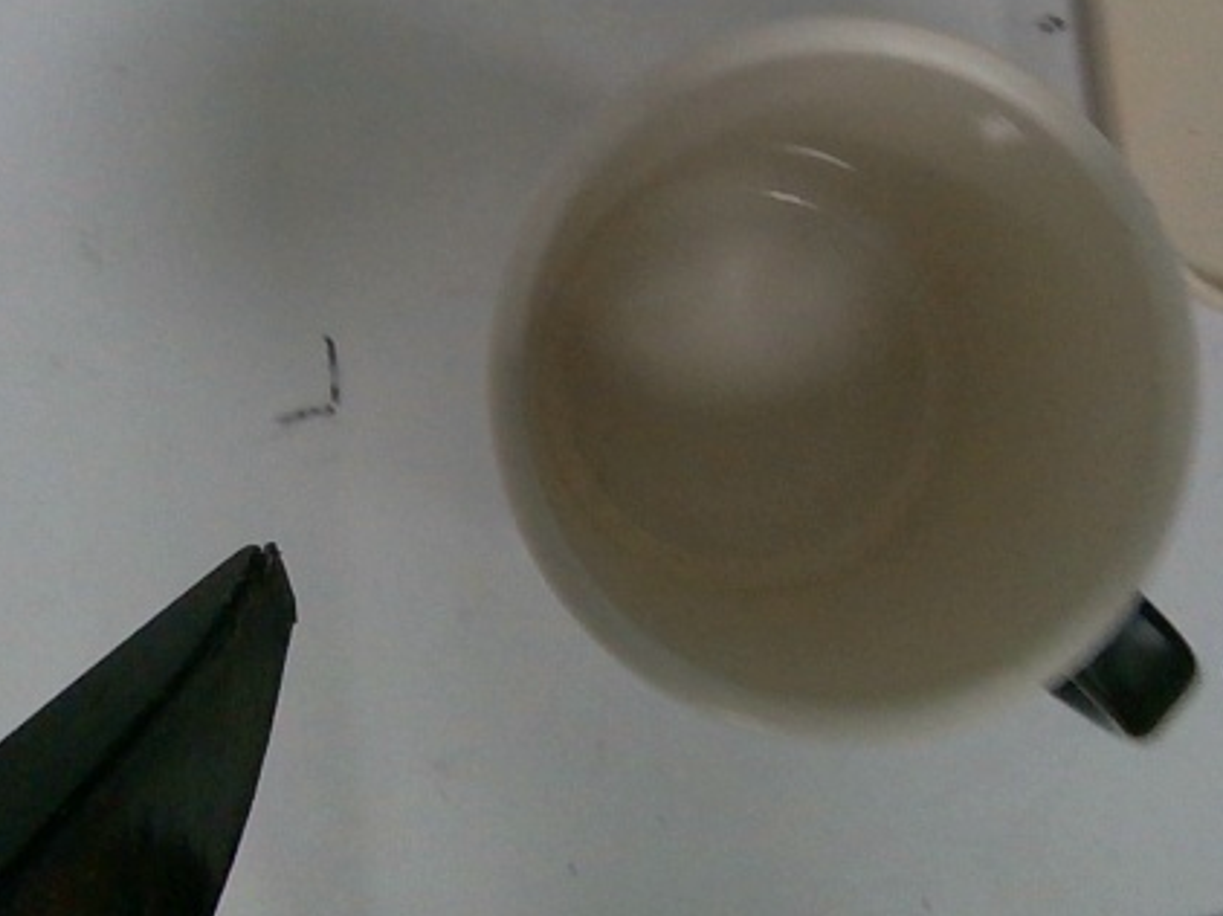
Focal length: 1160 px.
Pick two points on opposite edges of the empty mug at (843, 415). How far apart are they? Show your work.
Physical size ≈ 9.1 cm
Edge pixels: (843, 33), (843, 729)
Size in pixels = 729 − 33 = 696 px
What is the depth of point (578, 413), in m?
0.23
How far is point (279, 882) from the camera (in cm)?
22.2
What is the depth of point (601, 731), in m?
0.23
